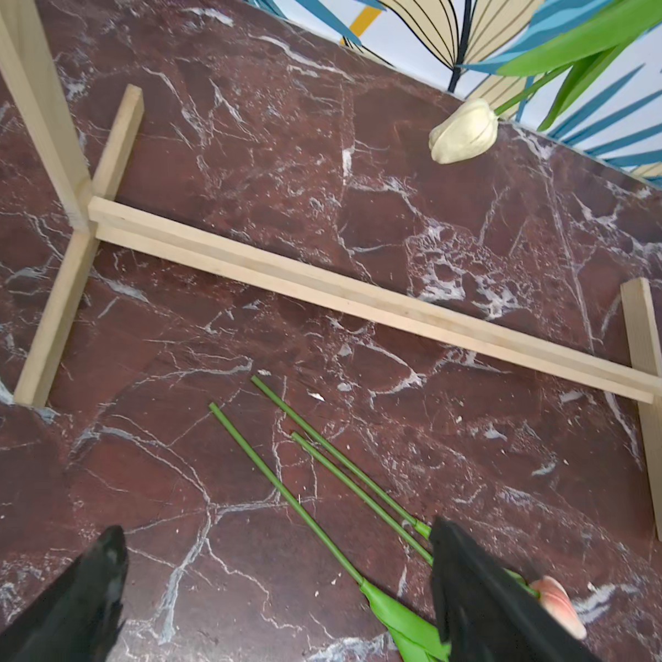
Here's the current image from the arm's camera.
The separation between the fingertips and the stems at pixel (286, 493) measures 8.1 inches.
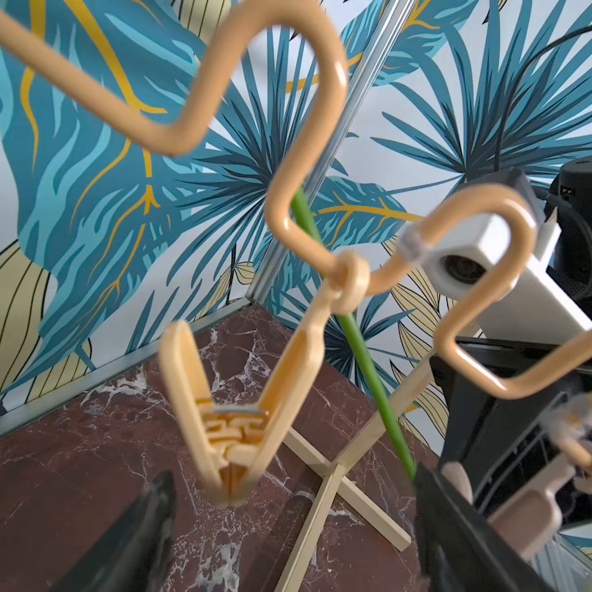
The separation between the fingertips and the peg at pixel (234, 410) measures 1.2 inches.
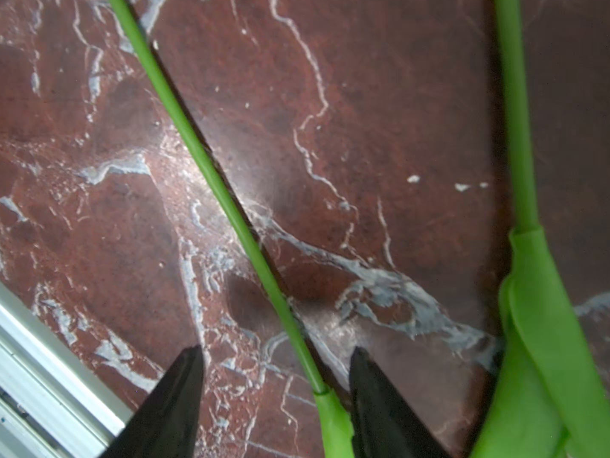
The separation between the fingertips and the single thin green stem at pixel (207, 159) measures 2.8 inches.
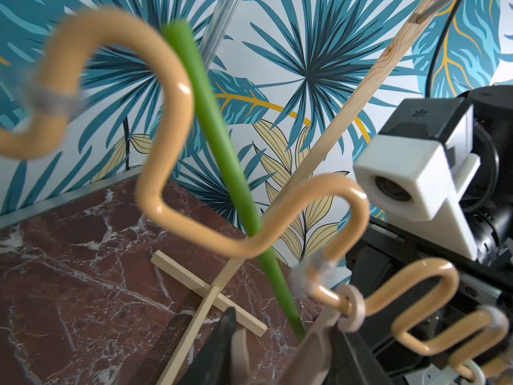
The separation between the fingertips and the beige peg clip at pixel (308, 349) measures 0.6 inches.
